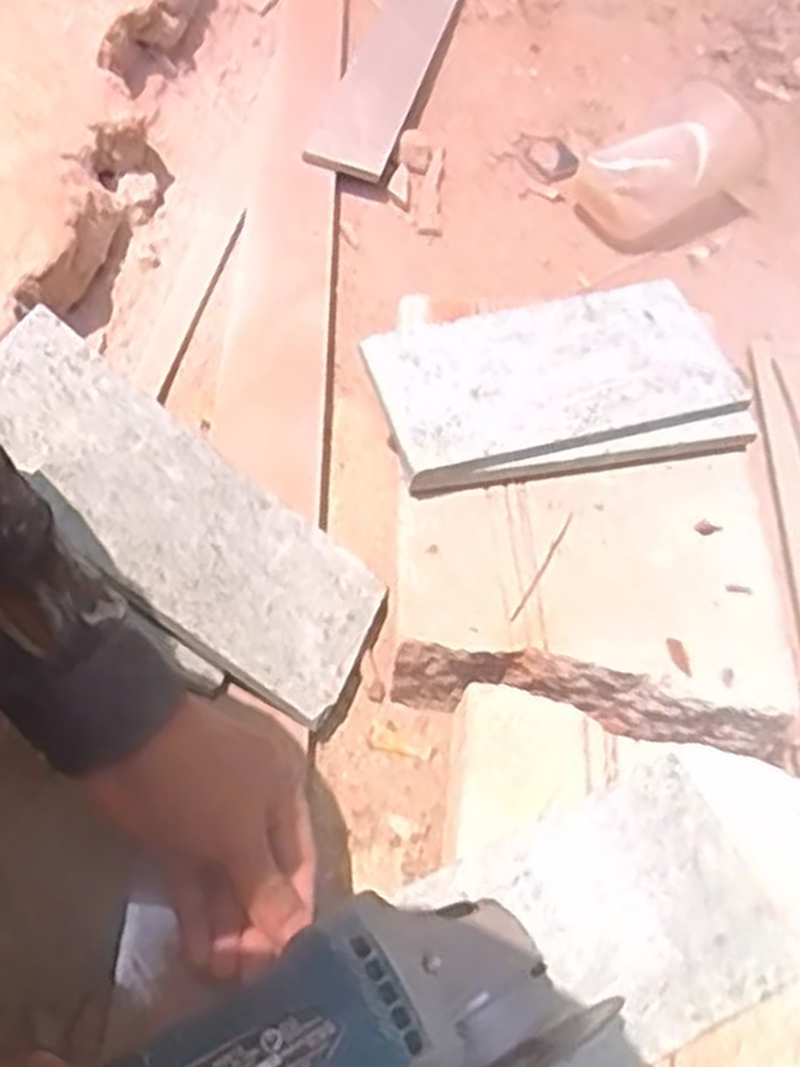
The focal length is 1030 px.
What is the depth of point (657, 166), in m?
0.732
